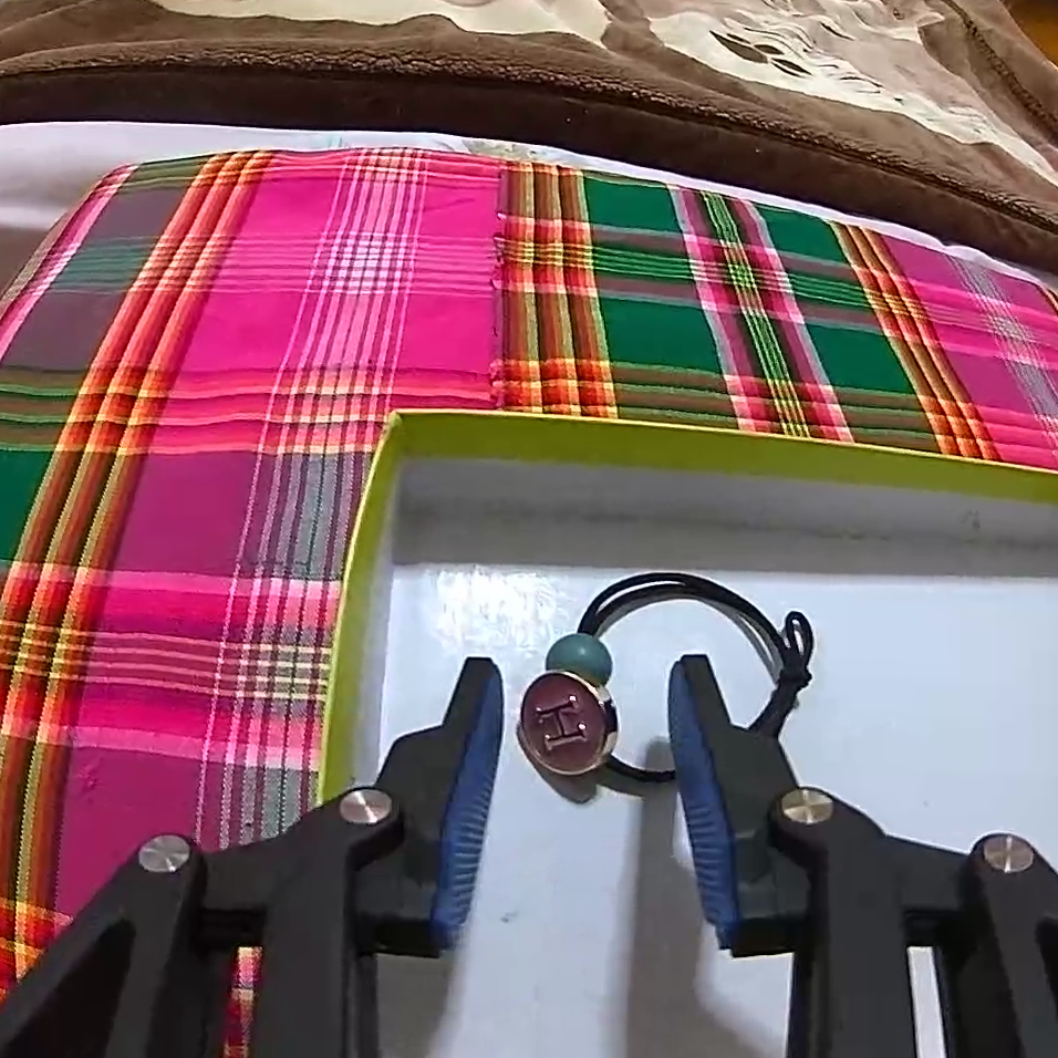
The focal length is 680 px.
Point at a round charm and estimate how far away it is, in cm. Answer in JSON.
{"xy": [564, 716], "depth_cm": 12.3}
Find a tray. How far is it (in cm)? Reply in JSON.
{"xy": [589, 1036], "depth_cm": 9.7}
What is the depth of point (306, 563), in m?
0.14
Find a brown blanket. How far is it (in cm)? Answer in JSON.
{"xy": [318, 42], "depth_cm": 32.2}
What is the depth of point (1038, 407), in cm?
23.9
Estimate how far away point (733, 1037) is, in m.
0.10
